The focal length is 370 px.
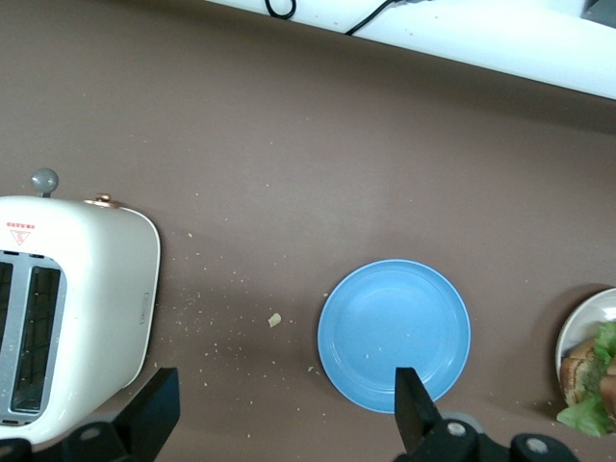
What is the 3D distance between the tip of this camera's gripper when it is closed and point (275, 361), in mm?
347

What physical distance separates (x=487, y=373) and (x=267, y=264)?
0.336m

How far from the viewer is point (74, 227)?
0.327m

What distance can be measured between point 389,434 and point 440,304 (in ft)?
0.618

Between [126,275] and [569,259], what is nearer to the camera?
[126,275]

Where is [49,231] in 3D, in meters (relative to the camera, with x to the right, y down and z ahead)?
(-0.229, -0.003, 0.324)

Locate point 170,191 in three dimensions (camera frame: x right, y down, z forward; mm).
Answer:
(-185, -58, 490)

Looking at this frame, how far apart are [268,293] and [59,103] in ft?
1.216

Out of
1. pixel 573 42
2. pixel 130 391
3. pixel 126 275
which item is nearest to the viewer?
pixel 126 275

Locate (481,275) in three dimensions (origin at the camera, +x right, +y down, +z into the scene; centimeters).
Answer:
(23.3, 5.6, 50.8)

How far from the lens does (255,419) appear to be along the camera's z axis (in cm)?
49.1

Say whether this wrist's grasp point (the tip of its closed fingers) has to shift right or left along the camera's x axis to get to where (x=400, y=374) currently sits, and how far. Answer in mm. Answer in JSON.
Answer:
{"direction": "right", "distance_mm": 45}

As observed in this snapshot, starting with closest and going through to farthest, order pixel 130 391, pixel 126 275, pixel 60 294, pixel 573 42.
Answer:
pixel 60 294 → pixel 126 275 → pixel 130 391 → pixel 573 42

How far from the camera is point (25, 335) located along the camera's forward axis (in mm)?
331

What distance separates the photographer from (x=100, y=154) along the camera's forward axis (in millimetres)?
487

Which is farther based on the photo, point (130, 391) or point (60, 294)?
point (130, 391)

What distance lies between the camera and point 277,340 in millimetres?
494

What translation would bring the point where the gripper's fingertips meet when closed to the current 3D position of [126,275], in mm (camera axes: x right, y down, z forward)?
(-183, -20, 224)

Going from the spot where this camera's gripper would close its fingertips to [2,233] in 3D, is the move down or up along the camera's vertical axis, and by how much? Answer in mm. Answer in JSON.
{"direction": "up", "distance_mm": 64}

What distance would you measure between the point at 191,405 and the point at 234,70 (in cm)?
44.8

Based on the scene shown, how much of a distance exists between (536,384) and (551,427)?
63 millimetres

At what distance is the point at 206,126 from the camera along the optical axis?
1.620ft

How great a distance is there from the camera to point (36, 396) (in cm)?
33.9

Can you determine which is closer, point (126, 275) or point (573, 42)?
point (126, 275)

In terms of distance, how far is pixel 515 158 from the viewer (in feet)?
1.679

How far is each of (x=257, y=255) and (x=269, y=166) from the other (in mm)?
119

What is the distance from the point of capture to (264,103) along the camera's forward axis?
1.632 ft
